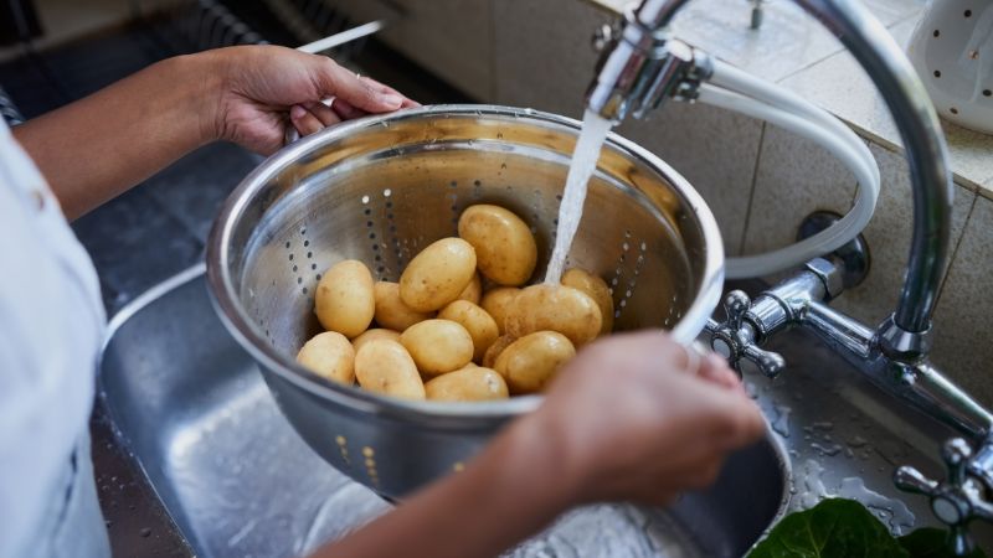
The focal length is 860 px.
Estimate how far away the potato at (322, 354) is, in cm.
58.3
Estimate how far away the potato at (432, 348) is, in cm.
59.3
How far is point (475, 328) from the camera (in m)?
0.636
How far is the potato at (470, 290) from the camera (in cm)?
67.3
